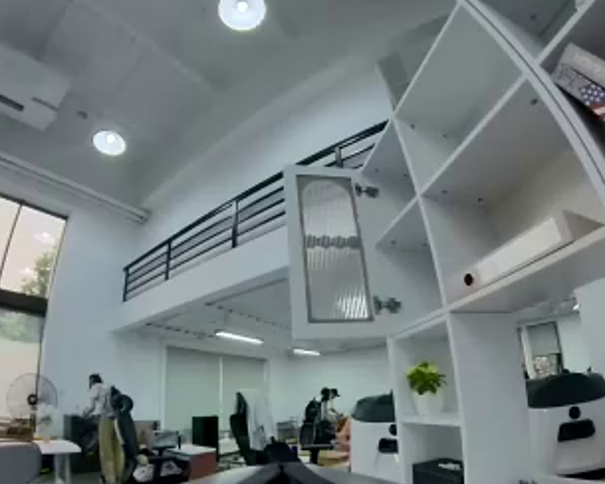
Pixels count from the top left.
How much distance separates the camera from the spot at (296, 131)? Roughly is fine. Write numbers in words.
Four hundred nine centimetres.
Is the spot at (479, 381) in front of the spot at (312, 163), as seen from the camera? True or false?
True.
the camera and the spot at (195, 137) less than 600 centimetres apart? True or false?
True.
